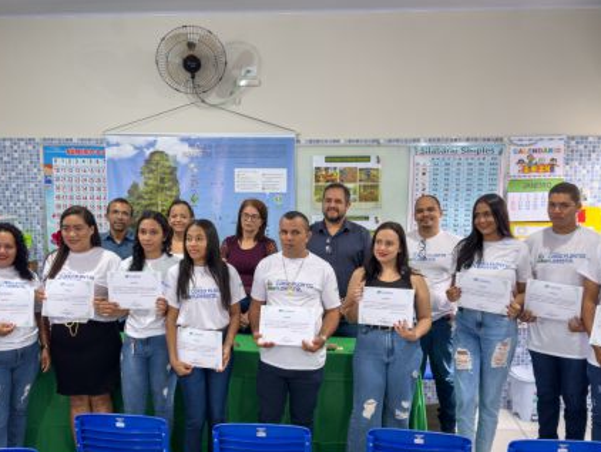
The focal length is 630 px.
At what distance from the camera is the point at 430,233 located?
4.05 m

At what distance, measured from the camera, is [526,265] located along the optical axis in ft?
12.2

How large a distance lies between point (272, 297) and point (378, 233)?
66cm

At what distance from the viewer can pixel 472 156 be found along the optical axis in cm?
540

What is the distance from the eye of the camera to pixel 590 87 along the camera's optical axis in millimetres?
5338

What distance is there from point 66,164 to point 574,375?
428 cm

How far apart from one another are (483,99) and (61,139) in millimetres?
3609

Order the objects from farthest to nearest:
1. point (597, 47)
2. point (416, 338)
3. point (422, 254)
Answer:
point (597, 47) → point (422, 254) → point (416, 338)

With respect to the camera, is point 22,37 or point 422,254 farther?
point 22,37

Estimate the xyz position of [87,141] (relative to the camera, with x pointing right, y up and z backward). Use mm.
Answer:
(-1850, 728, -5464)

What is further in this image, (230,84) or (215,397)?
(230,84)

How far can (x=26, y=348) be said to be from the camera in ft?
11.3

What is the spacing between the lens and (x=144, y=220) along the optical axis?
11.5 feet

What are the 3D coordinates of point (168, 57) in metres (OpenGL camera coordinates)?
(-1.11, 1.41, -5.37)

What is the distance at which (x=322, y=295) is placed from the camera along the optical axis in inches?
134

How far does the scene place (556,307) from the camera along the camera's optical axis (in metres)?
3.60

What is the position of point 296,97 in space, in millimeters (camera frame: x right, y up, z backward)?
(-33, 1081, -5420)

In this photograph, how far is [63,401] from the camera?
395cm

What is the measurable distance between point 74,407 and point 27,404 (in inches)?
10.7

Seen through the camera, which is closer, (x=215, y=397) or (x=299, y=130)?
(x=215, y=397)

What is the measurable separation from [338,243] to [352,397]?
971 mm

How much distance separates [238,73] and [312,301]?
2688 millimetres

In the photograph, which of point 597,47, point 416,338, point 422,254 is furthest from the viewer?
point 597,47
